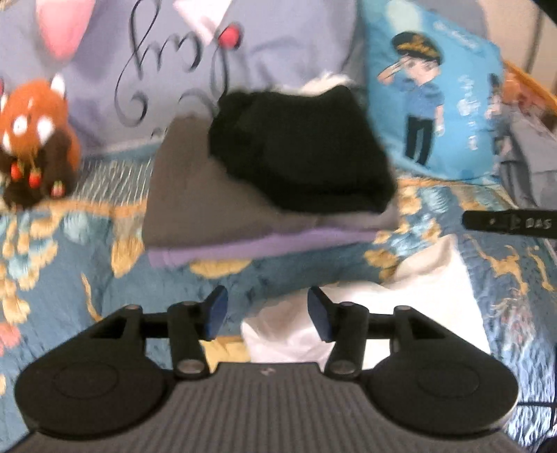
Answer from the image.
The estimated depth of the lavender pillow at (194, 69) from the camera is 38.8 centimetres.
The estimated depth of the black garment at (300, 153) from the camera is 19.6 centimetres.
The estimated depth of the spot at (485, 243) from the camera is 31.7 centimetres.
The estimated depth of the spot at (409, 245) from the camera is 30.4 centimetres.
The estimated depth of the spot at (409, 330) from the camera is 7.3 centimetres.
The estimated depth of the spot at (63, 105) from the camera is 30.1 centimetres.
